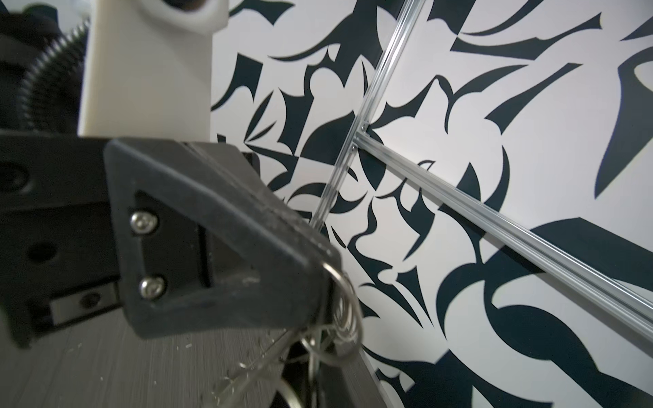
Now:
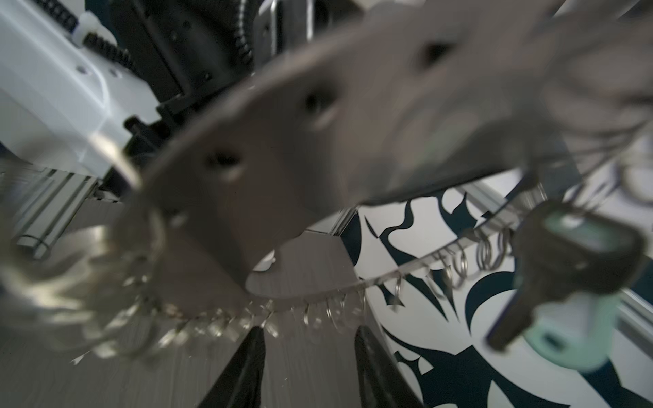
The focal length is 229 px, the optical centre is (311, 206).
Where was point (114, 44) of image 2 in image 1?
out of view
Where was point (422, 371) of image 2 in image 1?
[405, 388]
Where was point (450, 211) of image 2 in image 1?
[409, 209]
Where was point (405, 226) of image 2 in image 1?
[370, 232]
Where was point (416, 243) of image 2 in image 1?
[384, 248]
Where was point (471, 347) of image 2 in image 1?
[449, 351]
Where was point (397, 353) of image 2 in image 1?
[378, 371]
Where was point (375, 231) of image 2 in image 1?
[343, 240]
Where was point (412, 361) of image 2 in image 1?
[393, 378]
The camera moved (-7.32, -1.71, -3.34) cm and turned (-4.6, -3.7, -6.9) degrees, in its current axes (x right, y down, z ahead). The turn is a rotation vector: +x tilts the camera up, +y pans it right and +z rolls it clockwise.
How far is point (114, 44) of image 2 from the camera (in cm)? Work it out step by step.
Same point in image 1: out of view, so can't triangulate
Depth ≈ 16.3 cm
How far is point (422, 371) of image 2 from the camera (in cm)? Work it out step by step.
Same point in image 1: (405, 388)
Lens distortion: small, but non-square pixels can throw off triangulation
Depth ≈ 53.6 cm
